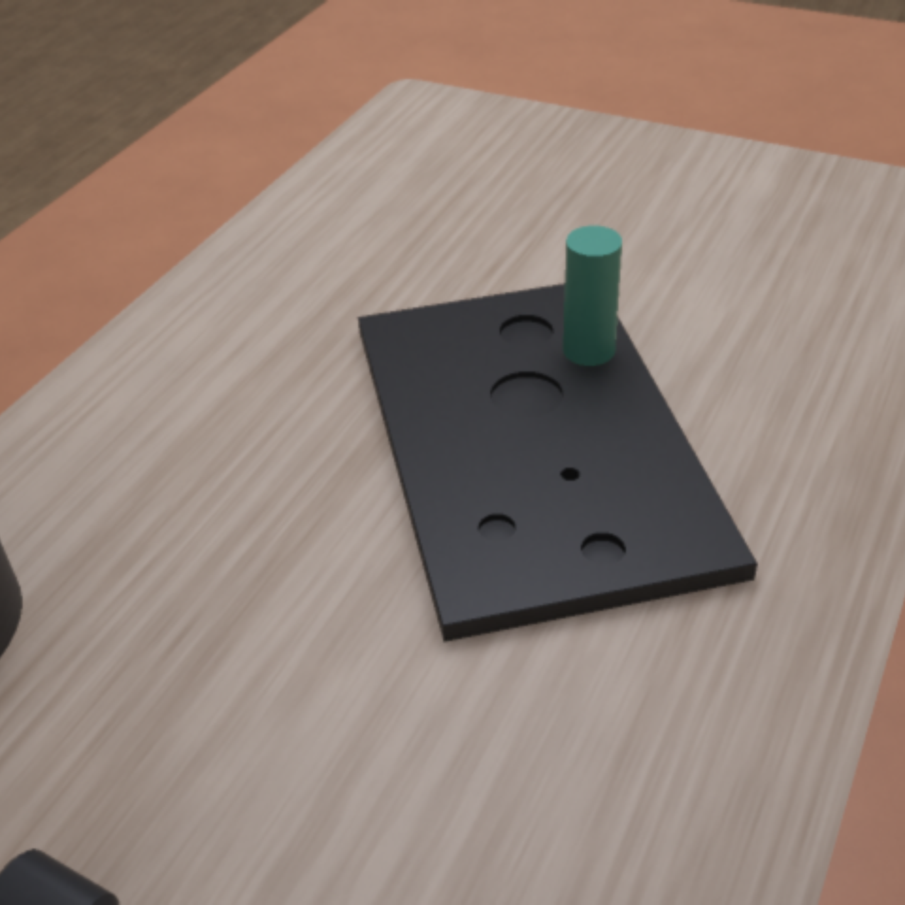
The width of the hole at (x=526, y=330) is 0.027 m.
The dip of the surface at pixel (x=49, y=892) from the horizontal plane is 3 degrees.
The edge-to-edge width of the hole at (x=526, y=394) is 0.034 m.
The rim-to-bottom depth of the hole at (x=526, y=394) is 0.004 m.
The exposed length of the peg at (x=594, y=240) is 0.062 m.
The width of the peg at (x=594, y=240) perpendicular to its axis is 0.026 m.
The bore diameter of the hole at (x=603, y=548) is 0.018 m.
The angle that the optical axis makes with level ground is 42 degrees.
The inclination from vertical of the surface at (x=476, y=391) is 90 degrees.
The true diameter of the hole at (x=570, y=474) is 0.009 m.
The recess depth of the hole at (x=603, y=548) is 0.005 m.
